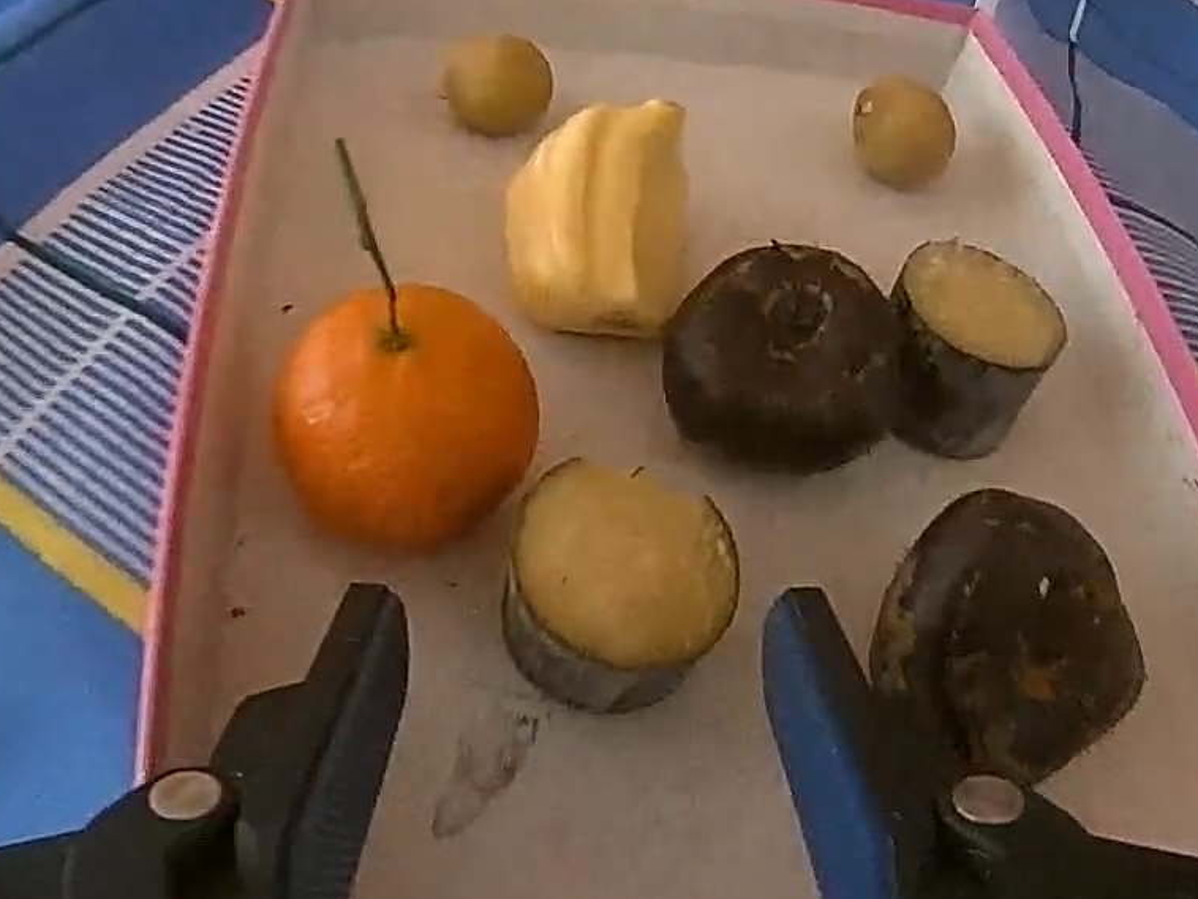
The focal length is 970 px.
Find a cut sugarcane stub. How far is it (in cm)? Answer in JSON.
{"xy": [621, 582], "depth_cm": 13.0}
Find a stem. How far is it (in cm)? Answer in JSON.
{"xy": [394, 331], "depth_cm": 13.7}
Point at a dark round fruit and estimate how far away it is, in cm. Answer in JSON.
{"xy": [787, 361], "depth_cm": 16.2}
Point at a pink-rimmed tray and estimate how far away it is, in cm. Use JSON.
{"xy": [1111, 234], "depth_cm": 19.6}
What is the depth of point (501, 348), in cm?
14.7
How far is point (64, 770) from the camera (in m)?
0.126
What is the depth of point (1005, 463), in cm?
18.4
